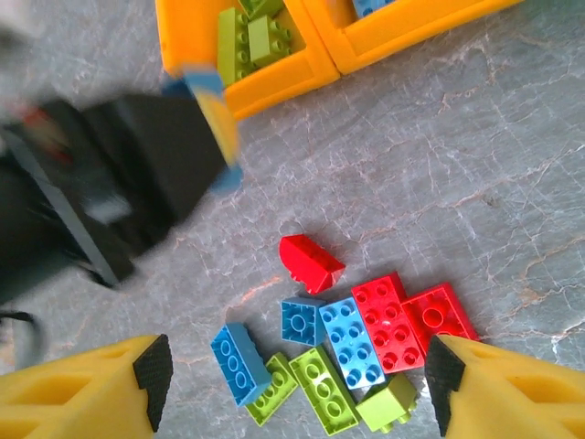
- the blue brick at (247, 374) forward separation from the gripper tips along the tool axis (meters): 0.146
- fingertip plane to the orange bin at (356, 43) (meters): 0.190
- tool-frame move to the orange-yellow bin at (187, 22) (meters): left 0.090 / up 0.088 / forward 0.263
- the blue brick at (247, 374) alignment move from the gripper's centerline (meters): left 0.042 / down 0.182
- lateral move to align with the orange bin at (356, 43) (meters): right 0.039
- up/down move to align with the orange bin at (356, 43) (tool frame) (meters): up 0.073
